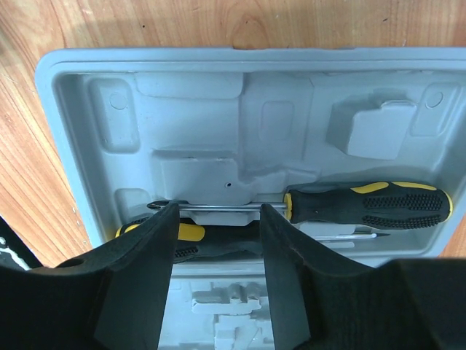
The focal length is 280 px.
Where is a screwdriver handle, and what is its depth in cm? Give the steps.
Position in the image: (386, 205)
Endpoints: (287, 205), (452, 205)
Apparent size = 452 - 287 = 165 px
Physical size ~ 8.2 cm
Depth = focal length * physical size / apparent size = 280 * 8.2 / 165 = 13.9 cm
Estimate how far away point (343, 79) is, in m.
0.128
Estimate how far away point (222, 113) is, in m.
0.131
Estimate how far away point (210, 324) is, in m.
0.223
